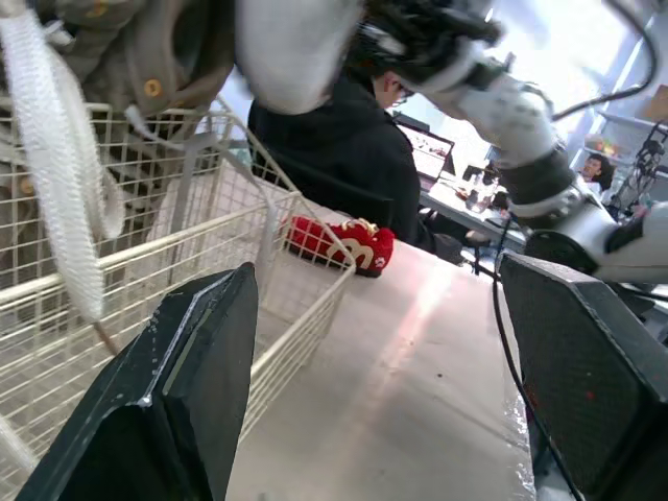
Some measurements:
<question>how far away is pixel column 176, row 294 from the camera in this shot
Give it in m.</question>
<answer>0.075 m.</answer>
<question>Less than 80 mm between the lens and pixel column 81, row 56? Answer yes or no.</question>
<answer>No.</answer>
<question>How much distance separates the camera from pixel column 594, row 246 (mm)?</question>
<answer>351 mm.</answer>
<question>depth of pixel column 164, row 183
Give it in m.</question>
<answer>0.272 m.</answer>
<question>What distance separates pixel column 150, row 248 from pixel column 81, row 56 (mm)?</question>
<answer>103 mm.</answer>
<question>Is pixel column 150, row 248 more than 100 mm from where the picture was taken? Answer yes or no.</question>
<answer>Yes.</answer>
